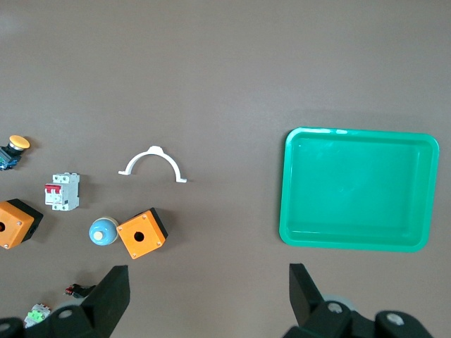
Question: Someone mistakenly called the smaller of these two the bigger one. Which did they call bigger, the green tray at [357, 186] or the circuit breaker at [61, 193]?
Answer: The circuit breaker

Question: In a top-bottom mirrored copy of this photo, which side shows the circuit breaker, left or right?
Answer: Left

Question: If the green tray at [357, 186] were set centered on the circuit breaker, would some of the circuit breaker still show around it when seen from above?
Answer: No

